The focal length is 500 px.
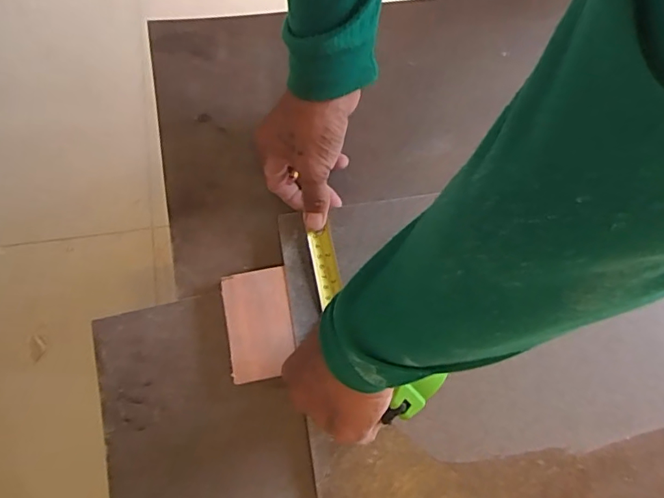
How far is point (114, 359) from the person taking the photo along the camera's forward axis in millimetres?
465

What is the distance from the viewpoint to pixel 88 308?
788 mm

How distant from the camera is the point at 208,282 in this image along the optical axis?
490mm

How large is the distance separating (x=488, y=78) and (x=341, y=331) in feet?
1.193

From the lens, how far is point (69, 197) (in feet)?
2.818

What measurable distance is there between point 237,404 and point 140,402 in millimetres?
90

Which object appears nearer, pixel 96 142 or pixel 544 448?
pixel 544 448

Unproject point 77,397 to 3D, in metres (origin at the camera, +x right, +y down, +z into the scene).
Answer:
(-0.388, 0.227, 0.766)

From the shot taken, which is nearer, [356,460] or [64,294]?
[356,460]

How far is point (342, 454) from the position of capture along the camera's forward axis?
43.7 centimetres

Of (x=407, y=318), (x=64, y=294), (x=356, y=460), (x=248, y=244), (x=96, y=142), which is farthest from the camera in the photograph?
(x=96, y=142)

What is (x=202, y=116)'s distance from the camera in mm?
512

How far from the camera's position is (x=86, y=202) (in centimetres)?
84.9

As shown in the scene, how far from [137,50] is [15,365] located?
1.968 ft

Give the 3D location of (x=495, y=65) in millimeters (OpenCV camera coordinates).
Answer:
(173, -195, 533)

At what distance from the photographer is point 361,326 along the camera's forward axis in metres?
0.275

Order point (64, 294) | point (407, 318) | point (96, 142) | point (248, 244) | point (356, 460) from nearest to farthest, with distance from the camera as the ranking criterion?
point (407, 318)
point (356, 460)
point (248, 244)
point (64, 294)
point (96, 142)

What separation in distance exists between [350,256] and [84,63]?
0.699 meters

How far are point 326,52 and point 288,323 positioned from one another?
23.7 centimetres

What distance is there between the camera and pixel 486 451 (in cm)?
44.2

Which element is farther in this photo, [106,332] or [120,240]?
[120,240]

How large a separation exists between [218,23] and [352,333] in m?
0.397

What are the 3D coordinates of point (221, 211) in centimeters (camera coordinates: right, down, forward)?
(-11.1, -3.7, 50.2)
